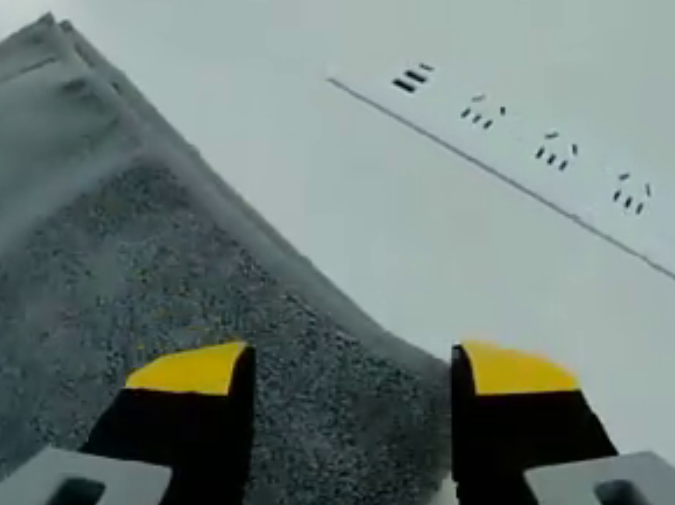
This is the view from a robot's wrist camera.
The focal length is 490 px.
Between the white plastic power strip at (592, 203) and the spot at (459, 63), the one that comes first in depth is the white plastic power strip at (592, 203).
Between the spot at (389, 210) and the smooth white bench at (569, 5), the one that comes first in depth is the spot at (389, 210).
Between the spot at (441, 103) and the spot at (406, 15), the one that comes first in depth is the spot at (441, 103).
